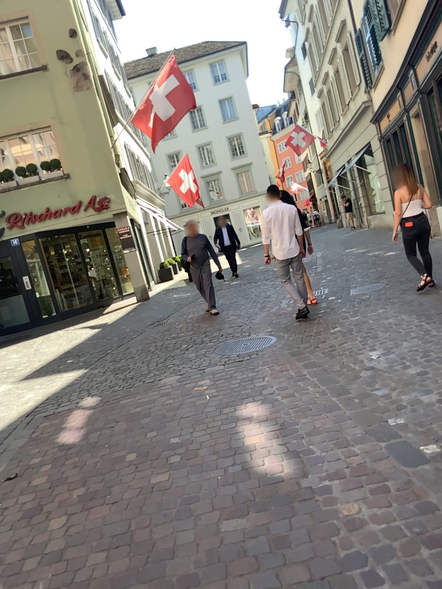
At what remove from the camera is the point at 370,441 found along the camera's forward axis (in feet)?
9.00

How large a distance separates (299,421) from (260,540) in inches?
47.6

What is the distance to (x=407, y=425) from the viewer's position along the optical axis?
283cm

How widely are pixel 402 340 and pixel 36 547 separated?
332 cm

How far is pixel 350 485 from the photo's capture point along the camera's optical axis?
7.74ft

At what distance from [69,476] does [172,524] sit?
114 cm

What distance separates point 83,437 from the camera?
12.7 feet

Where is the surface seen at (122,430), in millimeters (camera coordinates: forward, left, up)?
(3812, 778, -1072)

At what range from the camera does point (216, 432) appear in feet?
11.0

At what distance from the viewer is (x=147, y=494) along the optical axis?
2.70m

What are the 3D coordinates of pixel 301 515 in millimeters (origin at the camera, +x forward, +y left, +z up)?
(2203, -359, -1003)

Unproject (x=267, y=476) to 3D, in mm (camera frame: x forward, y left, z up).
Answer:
(2611, -241, -980)

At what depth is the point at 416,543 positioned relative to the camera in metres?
1.89

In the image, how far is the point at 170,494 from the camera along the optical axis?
2643mm

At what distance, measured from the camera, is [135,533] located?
2.35 m
